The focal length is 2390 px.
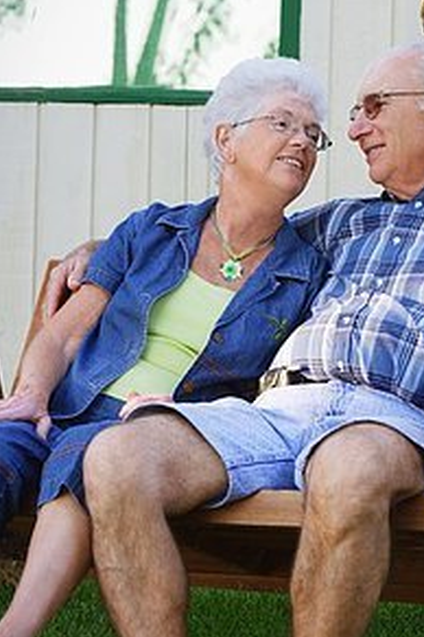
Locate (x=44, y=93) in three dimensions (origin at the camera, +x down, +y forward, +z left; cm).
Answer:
(-72, 760, 53)

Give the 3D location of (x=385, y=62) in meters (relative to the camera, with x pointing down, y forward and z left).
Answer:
(-0.47, 4.39, -0.32)

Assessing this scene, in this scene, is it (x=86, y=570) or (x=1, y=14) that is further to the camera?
(x=1, y=14)

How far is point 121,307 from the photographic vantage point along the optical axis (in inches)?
167

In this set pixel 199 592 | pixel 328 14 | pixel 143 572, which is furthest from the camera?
pixel 328 14

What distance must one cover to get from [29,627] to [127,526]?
218 millimetres

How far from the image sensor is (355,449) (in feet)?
11.7

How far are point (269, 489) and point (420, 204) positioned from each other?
0.75 metres

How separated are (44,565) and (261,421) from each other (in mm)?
445

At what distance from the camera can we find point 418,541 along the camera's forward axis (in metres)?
3.63

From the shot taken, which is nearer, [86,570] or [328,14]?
[86,570]

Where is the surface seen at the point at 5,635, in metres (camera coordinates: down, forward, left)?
(0.48, 3.62, 0.31)

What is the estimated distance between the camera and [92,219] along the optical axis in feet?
24.9

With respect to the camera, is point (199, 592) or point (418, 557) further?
point (199, 592)

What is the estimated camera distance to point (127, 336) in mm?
4203

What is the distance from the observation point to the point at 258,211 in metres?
4.28

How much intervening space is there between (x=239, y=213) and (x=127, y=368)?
36 cm

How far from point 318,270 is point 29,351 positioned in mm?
535

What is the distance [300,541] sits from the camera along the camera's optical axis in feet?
11.7

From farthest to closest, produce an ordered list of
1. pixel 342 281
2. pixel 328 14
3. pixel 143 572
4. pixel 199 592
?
pixel 328 14 → pixel 199 592 → pixel 342 281 → pixel 143 572

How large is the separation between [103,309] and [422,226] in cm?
59

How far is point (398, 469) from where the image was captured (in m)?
3.58

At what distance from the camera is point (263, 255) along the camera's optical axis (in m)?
4.29
